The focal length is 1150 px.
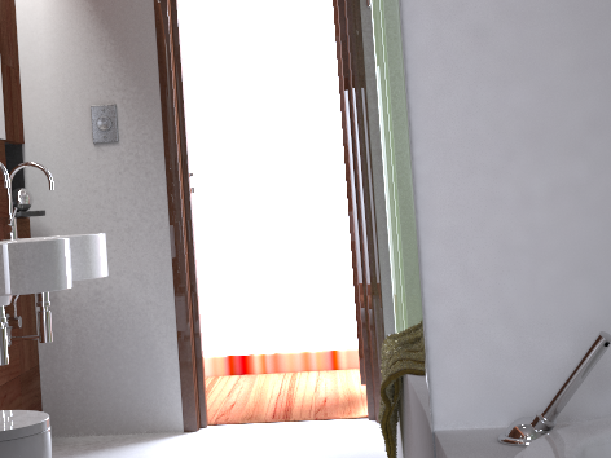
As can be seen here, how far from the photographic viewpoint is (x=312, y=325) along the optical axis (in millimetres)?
2336

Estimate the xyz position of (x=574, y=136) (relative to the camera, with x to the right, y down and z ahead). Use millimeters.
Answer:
(527, -184, 2340)

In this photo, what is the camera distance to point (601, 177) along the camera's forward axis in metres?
2.34

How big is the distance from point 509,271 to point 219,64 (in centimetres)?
71

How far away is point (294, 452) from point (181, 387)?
0.85ft

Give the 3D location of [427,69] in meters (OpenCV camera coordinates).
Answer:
(0.24, -0.32, 2.34)

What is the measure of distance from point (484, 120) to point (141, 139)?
69cm

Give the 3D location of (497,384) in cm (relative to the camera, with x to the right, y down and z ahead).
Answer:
(38, 31, 235)

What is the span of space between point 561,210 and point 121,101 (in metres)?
0.91

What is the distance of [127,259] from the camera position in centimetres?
234

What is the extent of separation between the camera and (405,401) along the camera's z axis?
7.66 ft

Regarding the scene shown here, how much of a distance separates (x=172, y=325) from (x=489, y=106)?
78cm

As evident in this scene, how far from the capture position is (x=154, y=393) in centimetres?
234

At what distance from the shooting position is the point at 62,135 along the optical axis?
2335 mm

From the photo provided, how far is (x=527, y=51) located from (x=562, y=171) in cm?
25

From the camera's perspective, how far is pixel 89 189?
2.34 meters

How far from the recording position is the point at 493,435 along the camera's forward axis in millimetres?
2288

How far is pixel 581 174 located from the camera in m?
2.34
